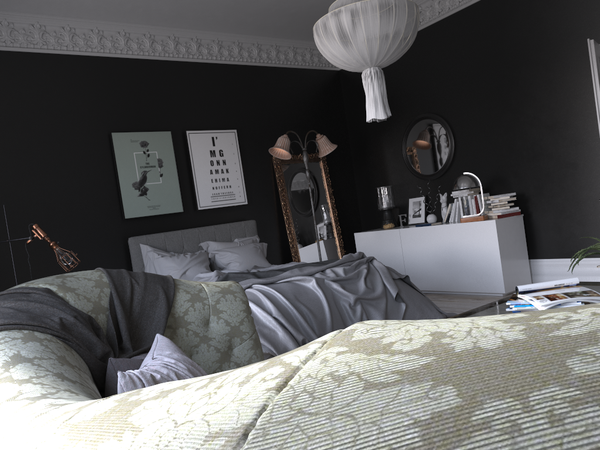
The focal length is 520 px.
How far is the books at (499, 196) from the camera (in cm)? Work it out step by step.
Endpoints: (487, 198), (516, 194)
Actual size ≈ 34.9 cm
Size in the image = √((516 − 487)² + (198 − 194)²) = 29 px
Distance from the camera = focal length × actual size ÷ size in the image = 520 × 34.9 ÷ 29 = 625.8 cm
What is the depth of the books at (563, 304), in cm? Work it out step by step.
Endpoints: (506, 303), (582, 303)
Actual size ≈ 38.6 cm
Size in the image = 582 − 506 = 76 px
Distance from the camera = focal length × actual size ÷ size in the image = 520 × 38.6 ÷ 76 = 264.1 cm
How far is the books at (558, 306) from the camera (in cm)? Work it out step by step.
Endpoints: (515, 309), (584, 304)
Actual size ≈ 34.8 cm
Size in the image = √((584 − 515)² + (309 − 304)²) = 69 px
Distance from the camera = focal length × actual size ÷ size in the image = 520 × 34.8 ÷ 69 = 262.3 cm
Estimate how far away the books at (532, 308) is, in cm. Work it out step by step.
Endpoints: (509, 306), (583, 304)
Actual size ≈ 37.7 cm
Size in the image = √((583 − 509)² + (306 − 304)²) = 74 px
Distance from the camera = focal length × actual size ÷ size in the image = 520 × 37.7 ÷ 74 = 264.9 cm
